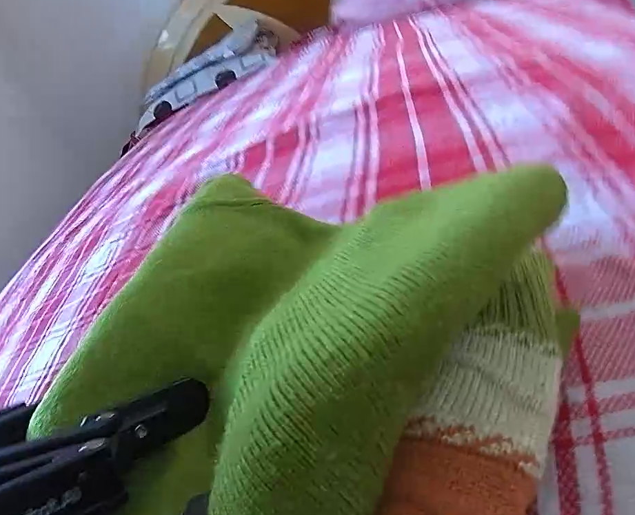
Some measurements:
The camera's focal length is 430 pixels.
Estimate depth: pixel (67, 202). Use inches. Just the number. 71.3
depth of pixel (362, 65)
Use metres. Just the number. 0.665
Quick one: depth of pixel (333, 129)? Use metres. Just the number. 0.441
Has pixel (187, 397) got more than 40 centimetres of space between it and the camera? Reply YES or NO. NO
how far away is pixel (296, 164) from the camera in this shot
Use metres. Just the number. 0.396
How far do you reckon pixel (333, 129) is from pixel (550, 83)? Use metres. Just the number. 0.227
